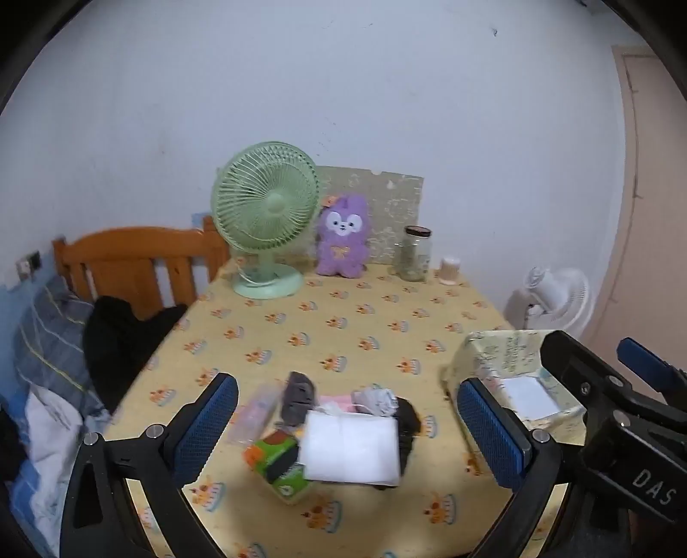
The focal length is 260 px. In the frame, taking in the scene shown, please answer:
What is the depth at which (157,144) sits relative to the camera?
0.574 m

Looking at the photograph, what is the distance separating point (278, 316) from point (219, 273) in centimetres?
31.6

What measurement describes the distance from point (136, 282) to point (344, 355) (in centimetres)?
81.4

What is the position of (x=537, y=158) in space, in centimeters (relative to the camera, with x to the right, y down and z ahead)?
(66.6, -49.4, 64.0)

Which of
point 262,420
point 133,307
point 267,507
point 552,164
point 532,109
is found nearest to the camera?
point 267,507

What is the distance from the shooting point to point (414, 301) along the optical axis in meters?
0.629

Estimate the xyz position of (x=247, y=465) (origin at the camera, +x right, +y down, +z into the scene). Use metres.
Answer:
(-0.111, 0.185, 0.239)

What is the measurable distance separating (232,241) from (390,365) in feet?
1.141

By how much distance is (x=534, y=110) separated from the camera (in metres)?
0.565

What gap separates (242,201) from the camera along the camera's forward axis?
1.377 ft

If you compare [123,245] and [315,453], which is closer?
[315,453]

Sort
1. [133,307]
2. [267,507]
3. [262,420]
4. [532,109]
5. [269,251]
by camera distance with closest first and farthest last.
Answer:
[267,507] < [262,420] < [269,251] < [532,109] < [133,307]

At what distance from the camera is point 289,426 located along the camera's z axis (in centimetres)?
26.7

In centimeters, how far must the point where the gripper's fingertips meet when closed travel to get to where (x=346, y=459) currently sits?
12.9

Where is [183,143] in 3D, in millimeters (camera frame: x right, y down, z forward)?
(-497, -479, 588)

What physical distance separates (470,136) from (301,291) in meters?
0.687

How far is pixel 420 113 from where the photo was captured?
60.1 cm

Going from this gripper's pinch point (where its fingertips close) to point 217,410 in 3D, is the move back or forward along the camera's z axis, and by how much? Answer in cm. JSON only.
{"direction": "back", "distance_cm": 4.5}

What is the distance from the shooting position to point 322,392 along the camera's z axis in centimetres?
35.6

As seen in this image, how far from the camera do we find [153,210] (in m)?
0.662

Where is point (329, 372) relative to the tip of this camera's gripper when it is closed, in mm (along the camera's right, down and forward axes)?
(-26, 77, 269)

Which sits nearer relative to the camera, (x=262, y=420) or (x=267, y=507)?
(x=267, y=507)

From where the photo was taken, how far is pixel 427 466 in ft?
0.790

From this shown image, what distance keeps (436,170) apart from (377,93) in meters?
0.286

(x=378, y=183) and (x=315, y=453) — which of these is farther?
(x=378, y=183)

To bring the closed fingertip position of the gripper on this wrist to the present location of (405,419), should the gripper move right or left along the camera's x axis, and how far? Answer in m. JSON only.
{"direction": "right", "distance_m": 0.063}

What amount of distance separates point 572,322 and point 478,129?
667mm
